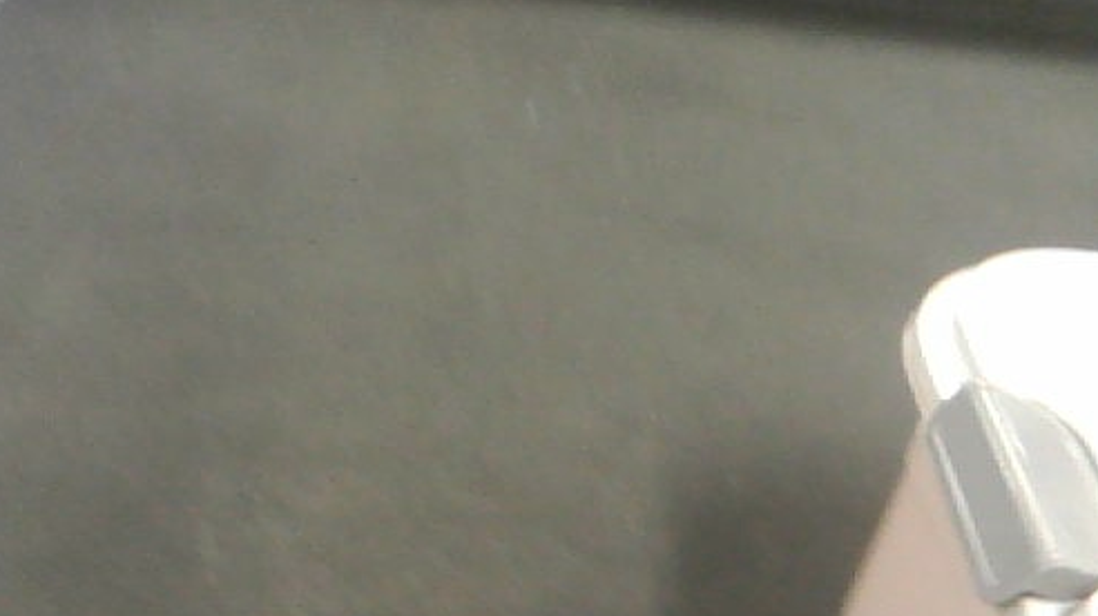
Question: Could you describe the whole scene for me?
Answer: Most of the view is a blurry, plain grey surface, with a darker band along the top right. At the lower right, a bright white rounded object with a grey piece on its edge comes into view. A soft shadow falls on the surface beside it.

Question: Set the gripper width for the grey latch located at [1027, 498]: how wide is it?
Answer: 3.6 cm

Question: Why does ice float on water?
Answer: Ice floats because it is less dense than liquid water.

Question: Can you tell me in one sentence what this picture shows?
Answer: It shows a plain, dull grey surface with part of a white object that has a grey piece on its edge at the lower right.

